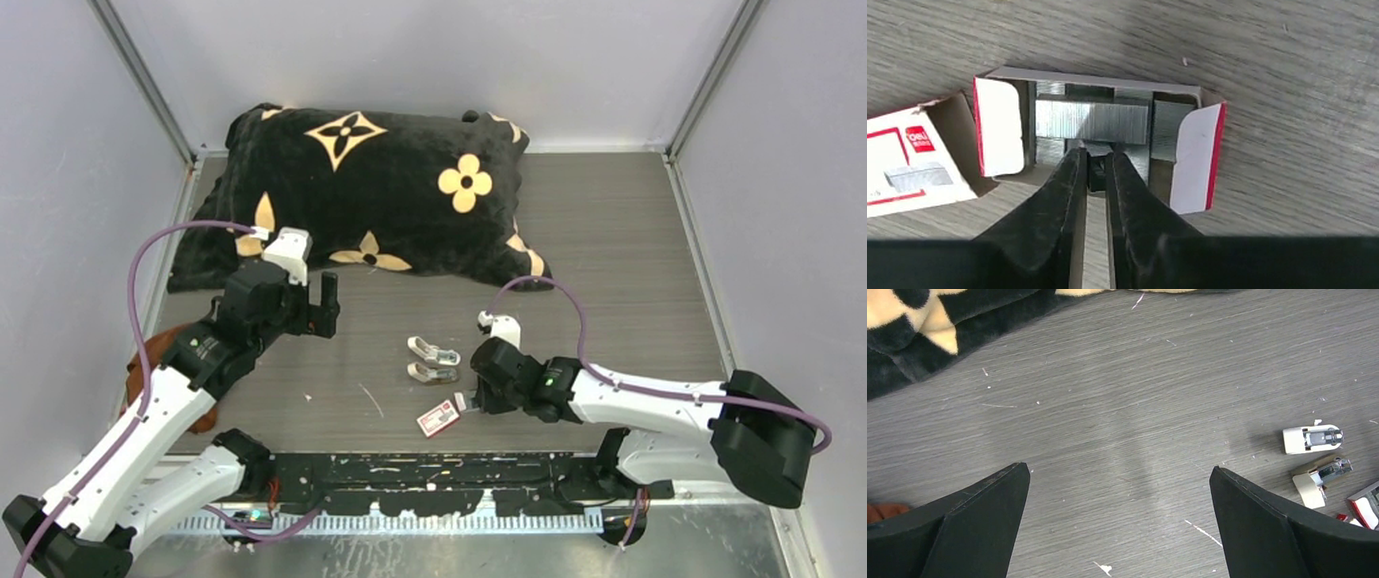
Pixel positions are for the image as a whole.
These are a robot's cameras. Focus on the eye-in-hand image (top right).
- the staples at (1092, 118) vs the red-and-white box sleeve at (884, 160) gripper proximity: the staples
